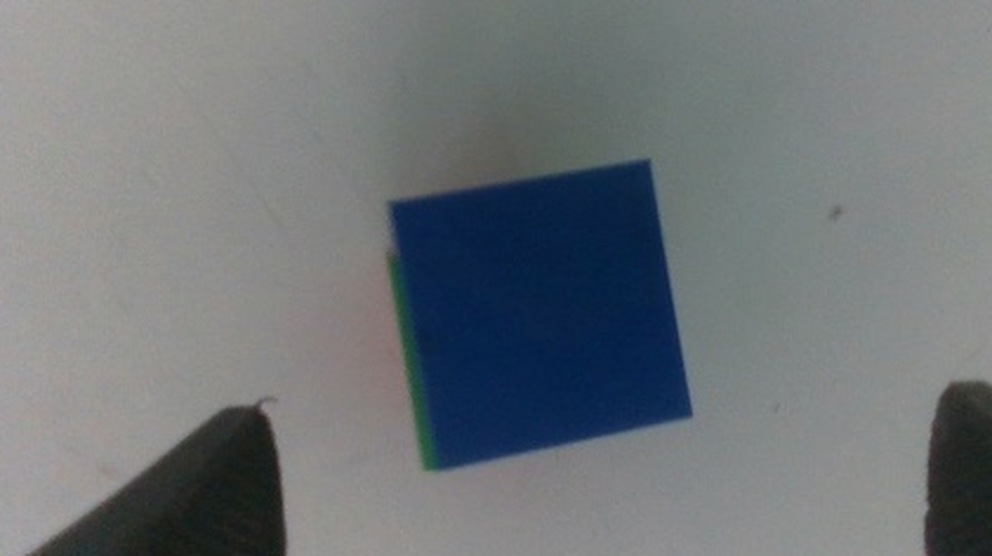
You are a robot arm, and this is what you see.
[request] Check the distance from my fingertips to the blue cube. Measure in cm. No need to be exact. Spell it out.
[reply] six centimetres
